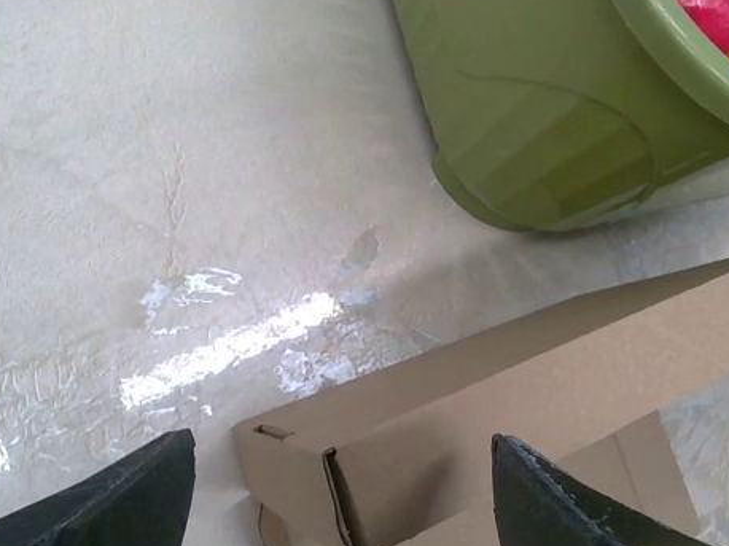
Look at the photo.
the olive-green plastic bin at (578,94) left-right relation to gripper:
right
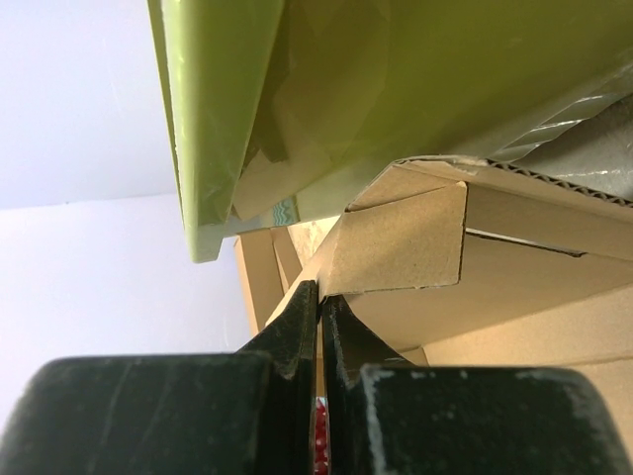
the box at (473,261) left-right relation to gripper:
right
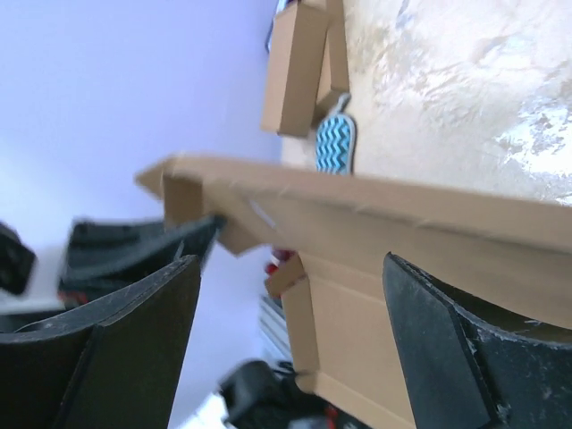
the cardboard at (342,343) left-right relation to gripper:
right
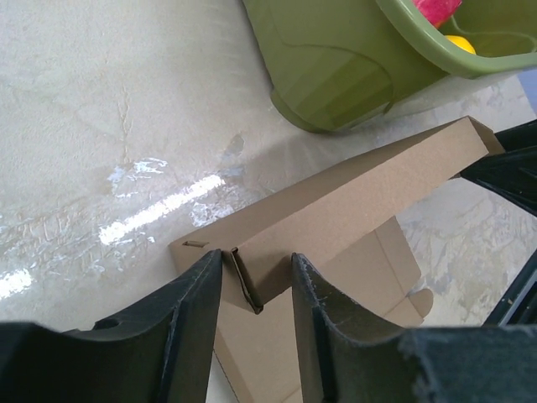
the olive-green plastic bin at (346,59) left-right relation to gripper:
right
